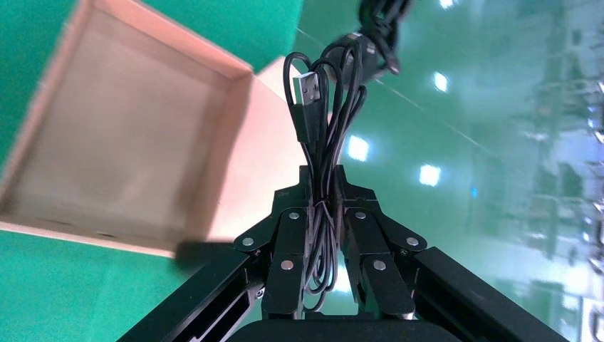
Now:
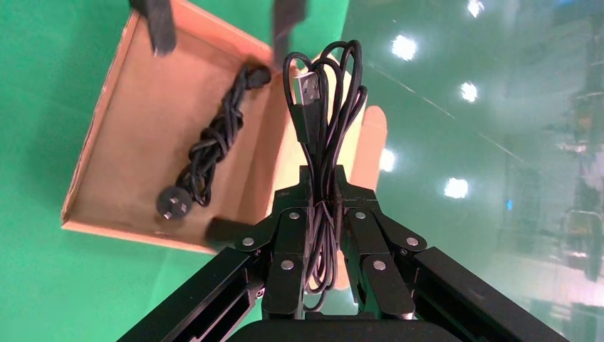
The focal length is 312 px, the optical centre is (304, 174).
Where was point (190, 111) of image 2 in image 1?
[141, 103]
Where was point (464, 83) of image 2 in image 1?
[432, 75]
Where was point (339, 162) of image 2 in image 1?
hidden
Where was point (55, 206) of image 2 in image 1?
out of view
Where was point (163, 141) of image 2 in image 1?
[112, 136]
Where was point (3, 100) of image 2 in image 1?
out of view
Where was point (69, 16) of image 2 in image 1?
out of view
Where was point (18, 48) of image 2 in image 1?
out of view
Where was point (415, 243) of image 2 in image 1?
on the gripper
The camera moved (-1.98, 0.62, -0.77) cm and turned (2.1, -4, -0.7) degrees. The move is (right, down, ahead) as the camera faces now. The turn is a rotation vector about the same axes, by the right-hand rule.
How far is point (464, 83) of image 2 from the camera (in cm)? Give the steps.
Match in image 1: (432, 75)
Lens distortion: small
Without the rotation = (432, 75) rotated by (-2.1, 4, 0.7) degrees = (458, 86)
Shift in x = 458 − 464 = -6 px, too small to triangulate
Estimated depth ≈ 68.4 cm
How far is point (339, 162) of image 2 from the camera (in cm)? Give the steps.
Match in image 1: hidden, so can't triangulate
Estimated depth ≈ 47.4 cm
